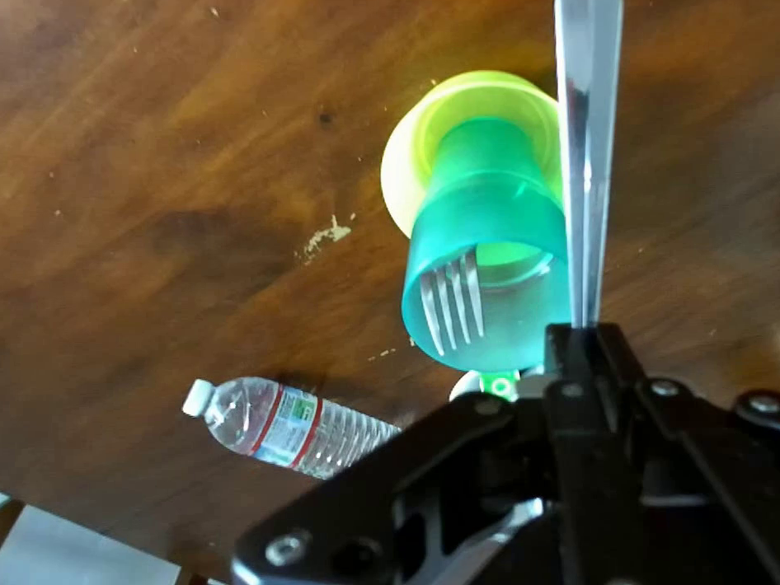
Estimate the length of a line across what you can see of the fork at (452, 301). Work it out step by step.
Real size ≈ 2.7 cm
Endpoints: (423, 307), (481, 297)
Apparent size = √((481 - 423)² + (307 - 297)²) = 59 px
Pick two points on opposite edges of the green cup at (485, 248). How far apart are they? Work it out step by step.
Real size ≈ 13.8 cm
Endpoints: (485, 118), (485, 372)
Apparent size = 372 - 118 = 254 px
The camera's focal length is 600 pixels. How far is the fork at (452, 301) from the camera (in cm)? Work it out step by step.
Depth = focal length × real size / apparent size = 600 × 2.7 / 59 = 27.5 cm
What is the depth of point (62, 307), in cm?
46.1
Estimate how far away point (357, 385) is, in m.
0.53
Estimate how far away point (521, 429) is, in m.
0.12
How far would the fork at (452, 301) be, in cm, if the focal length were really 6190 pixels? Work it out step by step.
Depth = focal length × real size / apparent size = 6190 × 2.7 / 59 = 283.3 cm
